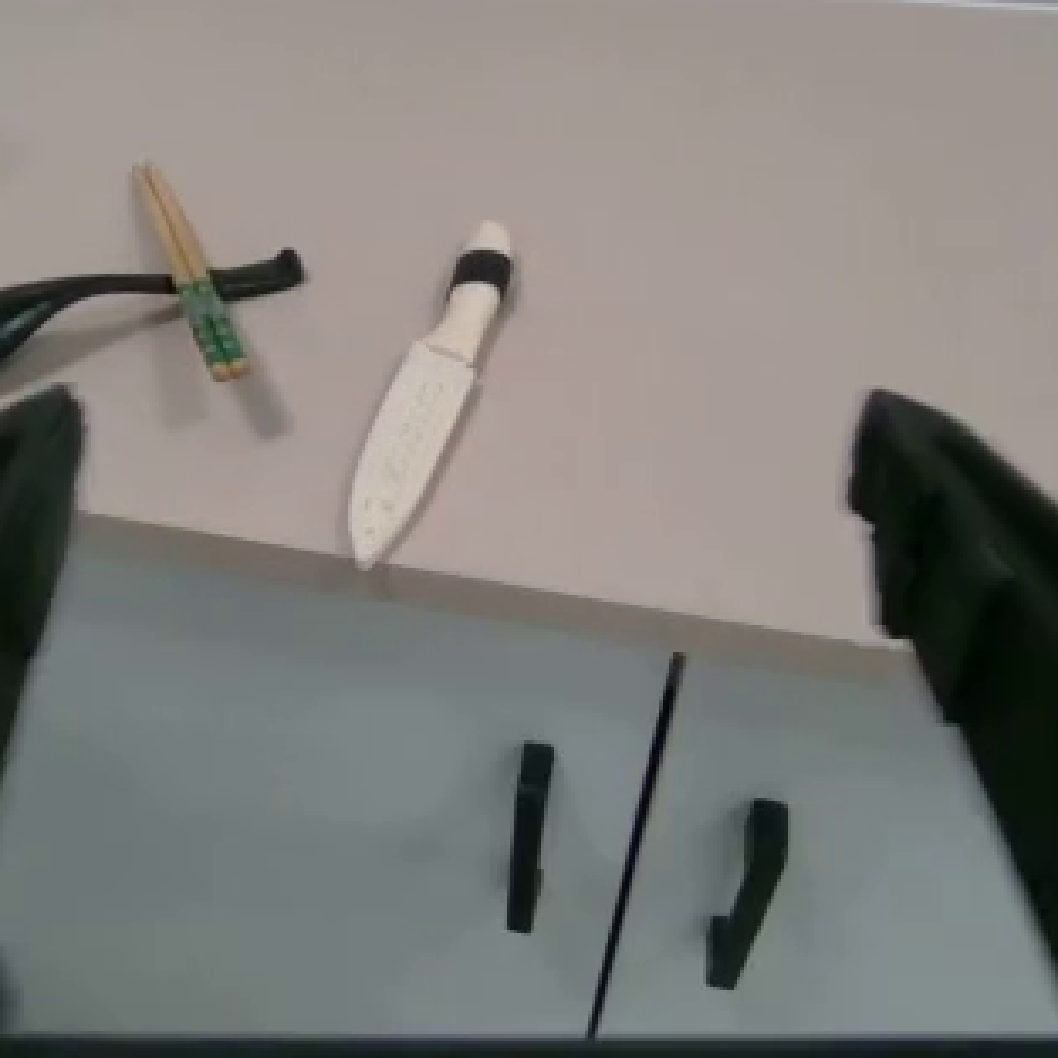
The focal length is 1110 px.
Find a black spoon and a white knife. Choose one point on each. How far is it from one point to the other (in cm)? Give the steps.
Black spoon: at (8, 339), depth ≈ 39.4 cm
White knife: at (427, 424), depth ≈ 37.7 cm
Difference in the image plane ≈ 15.3 cm
Depth difference = 39.4 - 37.7 = 1.7 cm
Straight-line distance = √(difference in the image plane² + depth difference²) = √(15.3² + 1.7²) = 15.4 cm
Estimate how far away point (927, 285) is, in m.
0.45
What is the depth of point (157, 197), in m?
0.49
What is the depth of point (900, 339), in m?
0.42
